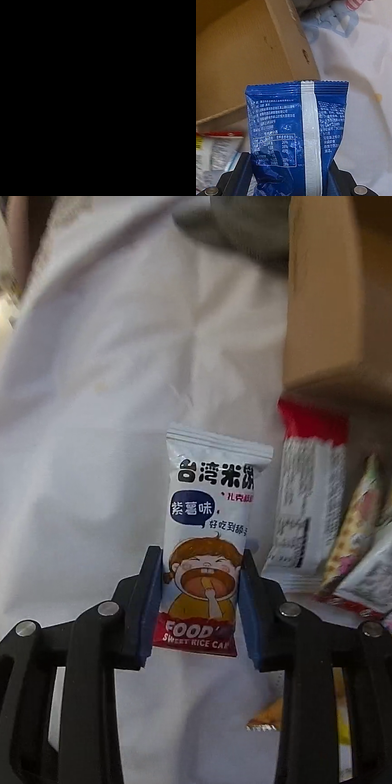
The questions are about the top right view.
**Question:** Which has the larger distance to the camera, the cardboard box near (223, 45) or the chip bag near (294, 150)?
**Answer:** the cardboard box

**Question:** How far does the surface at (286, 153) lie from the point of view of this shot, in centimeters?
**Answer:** approximately 9.8 cm

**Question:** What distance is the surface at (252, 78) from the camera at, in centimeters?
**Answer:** approximately 27.0 cm

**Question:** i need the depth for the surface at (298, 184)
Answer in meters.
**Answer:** approximately 0.097 m

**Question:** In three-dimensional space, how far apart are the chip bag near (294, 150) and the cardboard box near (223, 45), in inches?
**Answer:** approximately 10.2 in

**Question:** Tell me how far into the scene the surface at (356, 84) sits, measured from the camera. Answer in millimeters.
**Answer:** approximately 199 mm

